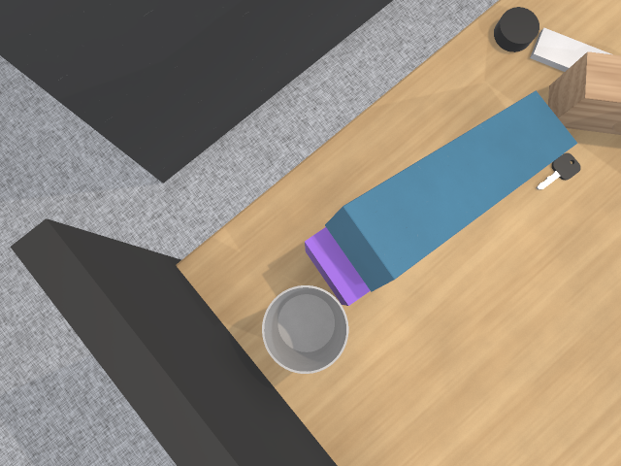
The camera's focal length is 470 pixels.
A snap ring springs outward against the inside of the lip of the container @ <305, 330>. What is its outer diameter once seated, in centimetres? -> 5
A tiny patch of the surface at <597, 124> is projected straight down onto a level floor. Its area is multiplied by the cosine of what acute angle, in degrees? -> 90
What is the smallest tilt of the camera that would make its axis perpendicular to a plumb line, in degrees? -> 82
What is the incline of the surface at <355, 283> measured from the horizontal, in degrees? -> 0
